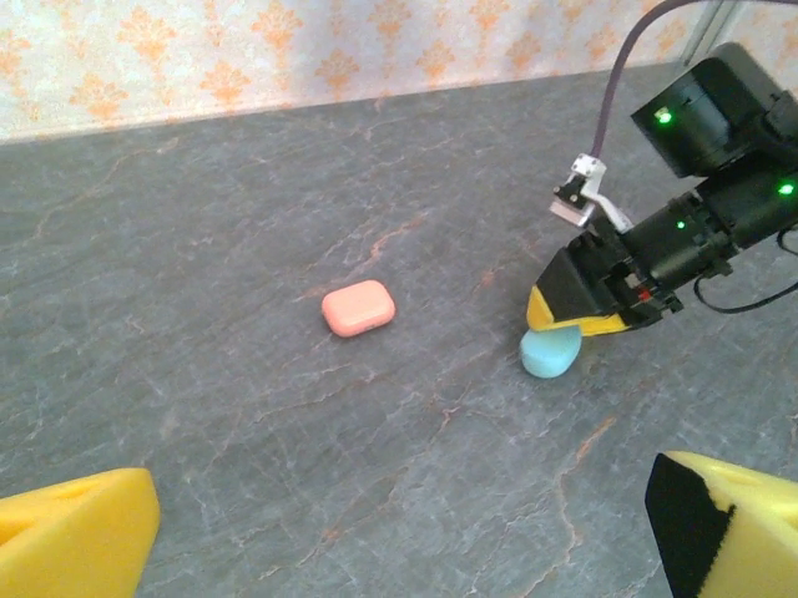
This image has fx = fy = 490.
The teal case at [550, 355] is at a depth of thirty-nine centimetres.
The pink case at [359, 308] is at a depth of forty-two centimetres.
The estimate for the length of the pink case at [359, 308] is six centimetres.
